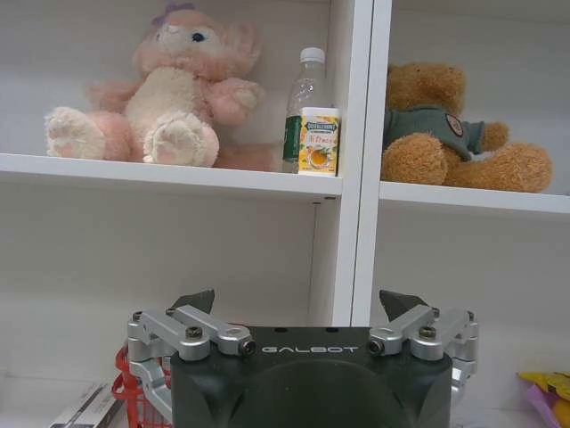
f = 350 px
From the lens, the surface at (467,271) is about 59.5 centimeters away.
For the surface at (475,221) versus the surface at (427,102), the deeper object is the surface at (475,221).
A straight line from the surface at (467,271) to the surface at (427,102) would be 29.7 centimeters long.
